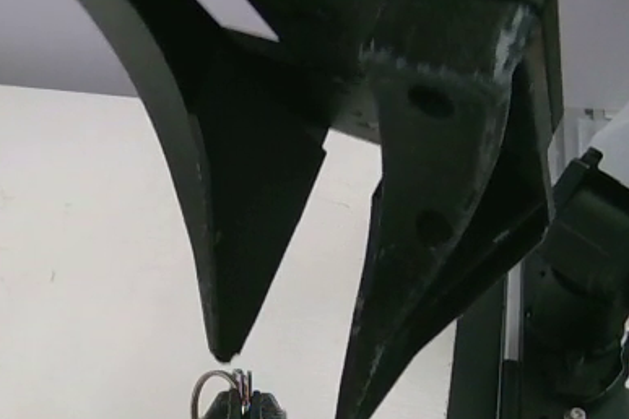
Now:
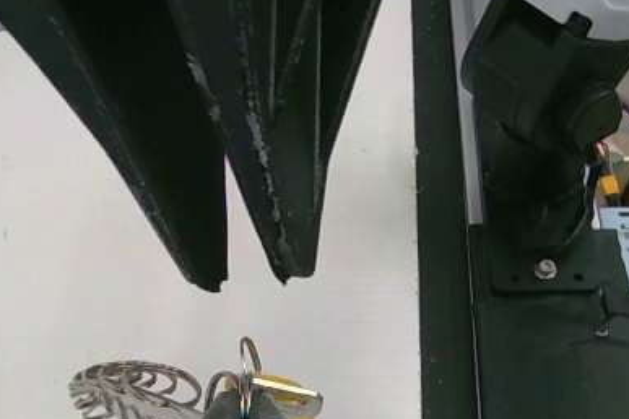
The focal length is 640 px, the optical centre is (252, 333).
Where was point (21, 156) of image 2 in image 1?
[85, 207]
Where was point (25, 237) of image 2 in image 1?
[71, 283]
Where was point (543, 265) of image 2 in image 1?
[574, 413]
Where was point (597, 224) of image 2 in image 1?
out of view
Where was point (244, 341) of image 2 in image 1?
out of view
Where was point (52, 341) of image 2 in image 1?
[77, 388]
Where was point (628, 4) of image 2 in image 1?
out of view
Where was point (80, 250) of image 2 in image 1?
[122, 306]
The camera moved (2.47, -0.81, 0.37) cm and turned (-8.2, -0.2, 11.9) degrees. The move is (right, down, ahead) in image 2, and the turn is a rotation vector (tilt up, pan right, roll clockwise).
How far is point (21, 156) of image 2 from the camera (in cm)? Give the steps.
Same point in image 1: (85, 207)
Lens distortion: small
Without the rotation = (85, 207) rotated by (8.2, 0.2, -11.9) degrees = (49, 148)
Disparity in x = 49 - 21 = 28 px
Pixels from centre = 49 - 252 = -203 px
Depth = (focal length * move right - pixels from centre * move ahead) / disparity = (640 * 2.47 - (-203) * 0.37) / 28 = (1580.8 - (-75.11)) / 28 = 1655.91 / 28 = 59.1 cm
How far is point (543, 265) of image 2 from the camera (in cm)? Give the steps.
Same point in image 1: (574, 413)
Lens distortion: small
Without the rotation = (574, 413) rotated by (8.2, 0.2, -11.9) degrees = (577, 253)
Disparity in x = 577 - 543 = 34 px
Pixels from centre = 577 - 252 = 325 px
Depth = (focal length * move right - pixels from centre * move ahead) / disparity = (640 * 2.47 - 325 * 0.37) / 34 = (1580.8 - 120.25) / 34 = 1460.55 / 34 = 43.0 cm
